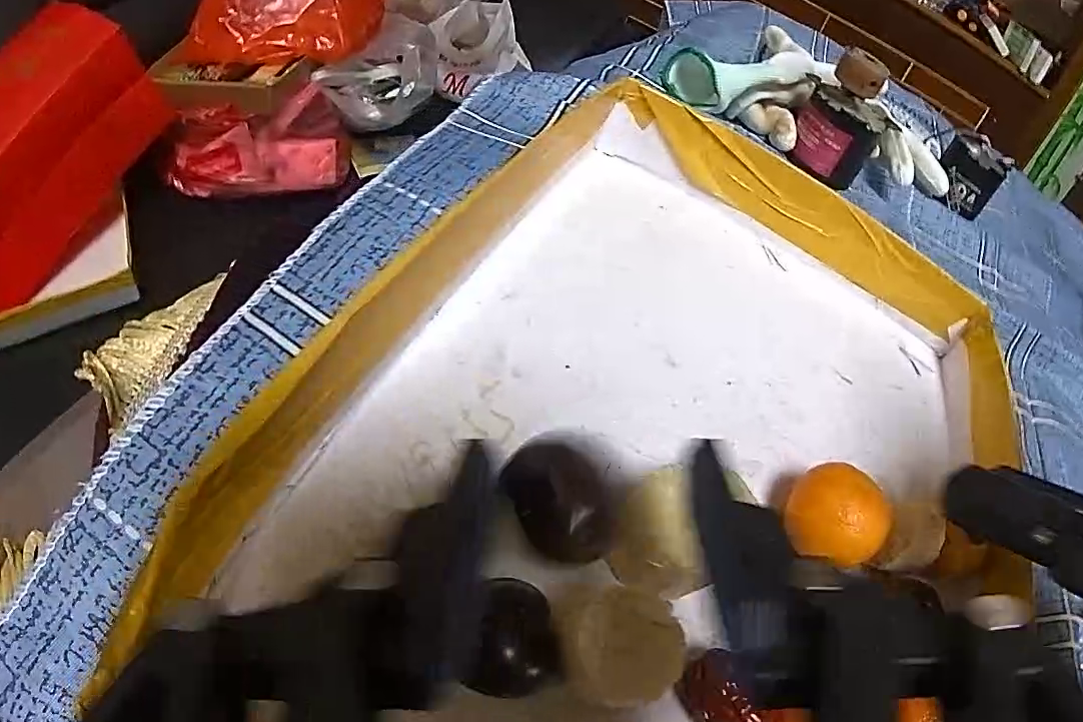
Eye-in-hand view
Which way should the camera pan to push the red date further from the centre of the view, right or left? left
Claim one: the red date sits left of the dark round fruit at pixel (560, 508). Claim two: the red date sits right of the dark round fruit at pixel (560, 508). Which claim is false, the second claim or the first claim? the first claim
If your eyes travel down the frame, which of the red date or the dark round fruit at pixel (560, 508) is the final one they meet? the red date
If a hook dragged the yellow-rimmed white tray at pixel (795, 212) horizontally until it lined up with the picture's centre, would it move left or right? left
